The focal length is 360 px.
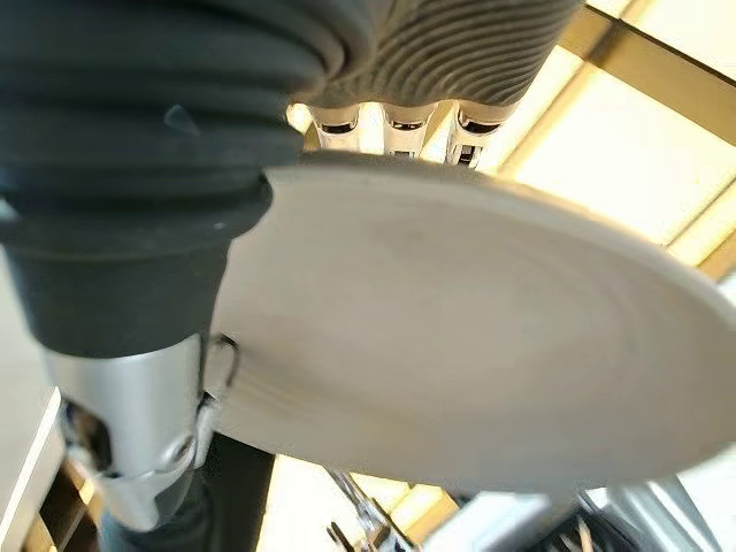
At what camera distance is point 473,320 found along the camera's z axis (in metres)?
0.131

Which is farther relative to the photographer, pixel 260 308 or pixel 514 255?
pixel 260 308

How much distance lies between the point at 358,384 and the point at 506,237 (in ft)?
0.358

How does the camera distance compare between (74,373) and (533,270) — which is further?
(533,270)

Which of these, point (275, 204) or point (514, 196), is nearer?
point (514, 196)

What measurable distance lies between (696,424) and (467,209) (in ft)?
0.378

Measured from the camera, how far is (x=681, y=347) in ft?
0.332

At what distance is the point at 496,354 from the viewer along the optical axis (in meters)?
0.141

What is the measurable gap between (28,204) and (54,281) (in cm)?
1.1

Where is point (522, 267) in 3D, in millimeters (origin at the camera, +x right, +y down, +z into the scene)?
(48, -7, 101)

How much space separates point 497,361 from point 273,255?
0.315 ft

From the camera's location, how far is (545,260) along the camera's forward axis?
96 millimetres

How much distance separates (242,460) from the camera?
0.205 metres

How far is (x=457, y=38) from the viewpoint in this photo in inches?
2.65

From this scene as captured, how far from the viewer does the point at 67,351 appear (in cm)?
6.0

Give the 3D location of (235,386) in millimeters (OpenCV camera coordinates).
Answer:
(-55, 45, 174)

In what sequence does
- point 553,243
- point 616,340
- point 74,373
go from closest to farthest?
point 74,373
point 553,243
point 616,340

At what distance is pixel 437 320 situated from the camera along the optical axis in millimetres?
136

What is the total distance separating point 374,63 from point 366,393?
0.478 ft

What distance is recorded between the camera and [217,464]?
192 mm

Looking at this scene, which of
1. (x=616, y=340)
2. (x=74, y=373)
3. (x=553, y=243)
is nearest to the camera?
(x=74, y=373)

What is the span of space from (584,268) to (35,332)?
119 millimetres

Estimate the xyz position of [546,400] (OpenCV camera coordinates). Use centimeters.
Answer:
(8.1, 4.4, 15.0)
